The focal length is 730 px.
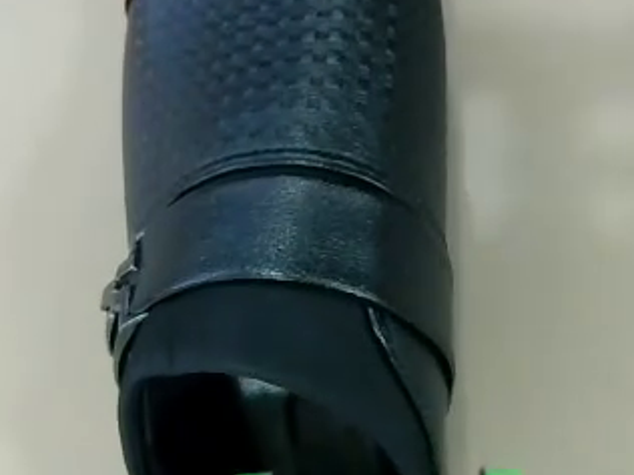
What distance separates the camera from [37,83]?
0.755 feet

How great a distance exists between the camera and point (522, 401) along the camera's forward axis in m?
0.215

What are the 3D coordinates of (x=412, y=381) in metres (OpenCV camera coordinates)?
(0.016, 0.025, 0.123)

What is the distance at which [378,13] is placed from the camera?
0.157m

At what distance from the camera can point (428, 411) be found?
4.90 inches

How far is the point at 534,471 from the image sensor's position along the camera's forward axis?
0.219 m

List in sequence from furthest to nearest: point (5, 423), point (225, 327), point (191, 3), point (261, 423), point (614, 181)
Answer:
point (5, 423) → point (614, 181) → point (191, 3) → point (261, 423) → point (225, 327)

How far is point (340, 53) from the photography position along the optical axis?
0.152m

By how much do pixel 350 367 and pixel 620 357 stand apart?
0.410 ft

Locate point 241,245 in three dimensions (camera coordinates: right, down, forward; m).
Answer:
(-0.013, 0.001, 0.126)

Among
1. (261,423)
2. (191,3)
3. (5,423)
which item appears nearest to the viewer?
(261,423)

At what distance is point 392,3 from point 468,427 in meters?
0.132

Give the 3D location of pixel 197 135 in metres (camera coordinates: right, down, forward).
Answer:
(-0.024, -0.021, 0.147)

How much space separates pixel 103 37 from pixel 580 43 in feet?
0.476

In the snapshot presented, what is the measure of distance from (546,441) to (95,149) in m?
0.173

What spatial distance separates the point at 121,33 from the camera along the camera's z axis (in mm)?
220

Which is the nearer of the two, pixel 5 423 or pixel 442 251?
pixel 442 251

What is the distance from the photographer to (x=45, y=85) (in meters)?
0.229

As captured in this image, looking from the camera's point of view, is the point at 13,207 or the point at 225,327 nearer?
the point at 225,327

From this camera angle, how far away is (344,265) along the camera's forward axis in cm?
12.4

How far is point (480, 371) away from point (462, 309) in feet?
0.068

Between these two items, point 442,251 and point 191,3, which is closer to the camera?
point 442,251

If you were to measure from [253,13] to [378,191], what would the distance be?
0.177ft
